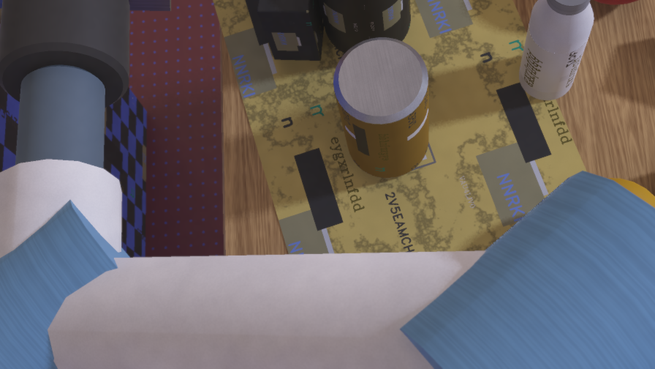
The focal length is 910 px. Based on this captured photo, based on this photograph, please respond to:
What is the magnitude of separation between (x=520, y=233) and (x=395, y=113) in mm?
312

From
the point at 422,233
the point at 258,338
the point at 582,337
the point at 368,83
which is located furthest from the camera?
the point at 422,233

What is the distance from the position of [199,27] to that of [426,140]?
98.4 centimetres

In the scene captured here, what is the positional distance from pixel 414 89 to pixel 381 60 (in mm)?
32

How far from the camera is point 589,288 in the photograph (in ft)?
0.948

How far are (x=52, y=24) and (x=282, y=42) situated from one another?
311 millimetres

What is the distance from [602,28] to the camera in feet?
2.483

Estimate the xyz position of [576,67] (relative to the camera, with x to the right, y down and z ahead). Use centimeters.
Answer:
(19.1, -9.0, 70.1)

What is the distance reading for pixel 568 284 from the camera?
29.0 cm

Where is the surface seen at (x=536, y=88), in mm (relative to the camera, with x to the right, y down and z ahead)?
(167, -76, 726)

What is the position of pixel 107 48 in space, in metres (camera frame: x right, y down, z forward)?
(-0.112, -0.069, 0.464)

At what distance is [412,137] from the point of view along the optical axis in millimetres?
665

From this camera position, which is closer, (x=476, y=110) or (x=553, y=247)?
(x=553, y=247)

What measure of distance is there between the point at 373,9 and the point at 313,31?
2.29 inches

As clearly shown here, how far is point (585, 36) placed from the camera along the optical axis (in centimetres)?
64.9

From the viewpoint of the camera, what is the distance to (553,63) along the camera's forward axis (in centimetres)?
67.8

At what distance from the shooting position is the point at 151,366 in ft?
1.191

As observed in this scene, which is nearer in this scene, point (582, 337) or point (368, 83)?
point (582, 337)

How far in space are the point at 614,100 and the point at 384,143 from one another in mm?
209

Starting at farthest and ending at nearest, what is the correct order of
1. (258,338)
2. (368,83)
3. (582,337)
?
(368,83) > (258,338) > (582,337)

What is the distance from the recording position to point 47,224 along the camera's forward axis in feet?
1.330

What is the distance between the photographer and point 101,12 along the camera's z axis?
0.470 meters

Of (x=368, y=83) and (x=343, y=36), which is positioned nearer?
(x=368, y=83)
